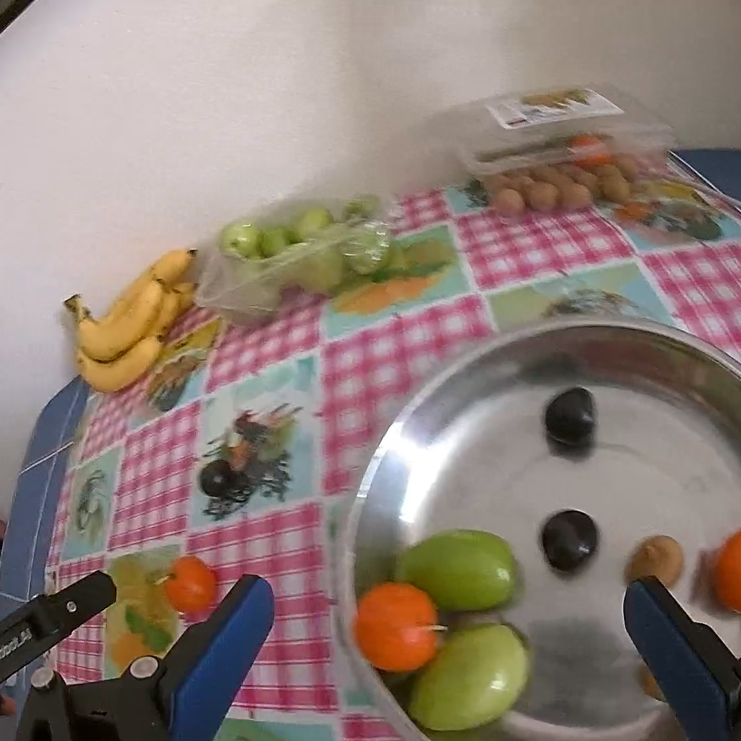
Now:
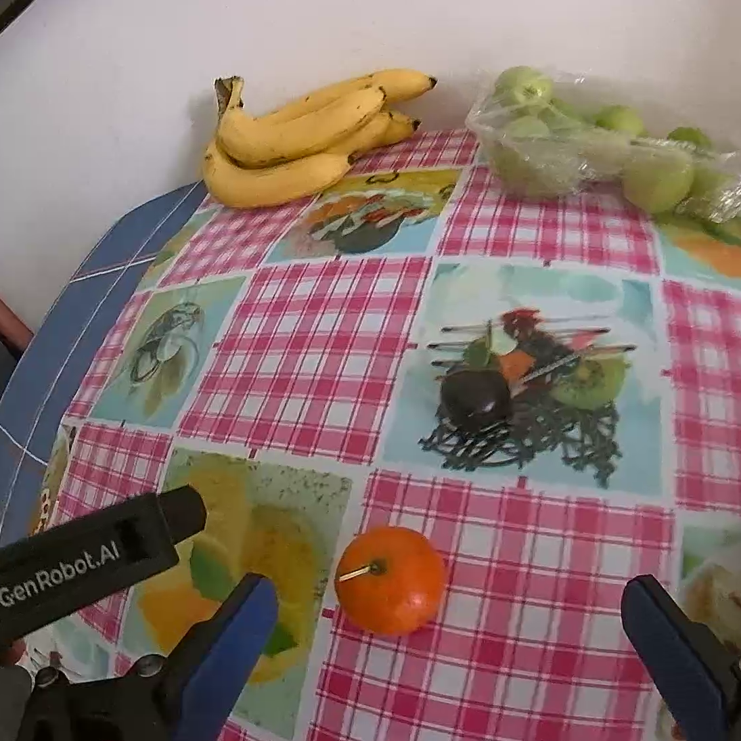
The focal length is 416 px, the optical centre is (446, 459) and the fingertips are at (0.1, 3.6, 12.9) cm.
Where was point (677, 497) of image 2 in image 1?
[323, 491]
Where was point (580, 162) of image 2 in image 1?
[259, 292]
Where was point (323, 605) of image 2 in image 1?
[179, 614]
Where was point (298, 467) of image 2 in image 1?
[159, 546]
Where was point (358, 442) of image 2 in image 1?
[180, 523]
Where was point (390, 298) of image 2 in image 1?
[185, 433]
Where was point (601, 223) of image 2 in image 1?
[292, 322]
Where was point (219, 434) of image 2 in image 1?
[126, 543]
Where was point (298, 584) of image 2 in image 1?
[168, 607]
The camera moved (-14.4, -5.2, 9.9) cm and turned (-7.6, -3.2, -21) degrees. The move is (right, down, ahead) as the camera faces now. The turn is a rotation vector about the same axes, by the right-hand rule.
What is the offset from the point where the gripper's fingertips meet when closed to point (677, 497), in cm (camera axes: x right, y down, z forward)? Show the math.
Match in image 1: (323, 491)
Lens distortion: too large to triangulate
Depth ≈ 14.1 cm
Right of the camera ≈ 8.9 cm
Down from the camera ≈ 1.4 cm
From the fingertips = (right, down, depth) - fingertips = (8.9, 1.4, 14.1) - (0.1, 3.6, 12.9) = (8.8, -2.2, 1.2) cm
Would the fingertips close on that exact spot? no
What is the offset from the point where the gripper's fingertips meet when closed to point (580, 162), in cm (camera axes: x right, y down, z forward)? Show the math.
Match in image 1: (259, 292)
Lens distortion: too large to triangulate
Depth ≈ 17.6 cm
Right of the camera ≈ 7.4 cm
Down from the camera ≈ -16.3 cm
From the fingertips = (right, down, depth) - fingertips = (7.4, -16.3, 17.6) - (0.1, 3.6, 12.9) = (7.3, -19.9, 4.7) cm
Would the fingertips close on that exact spot? no
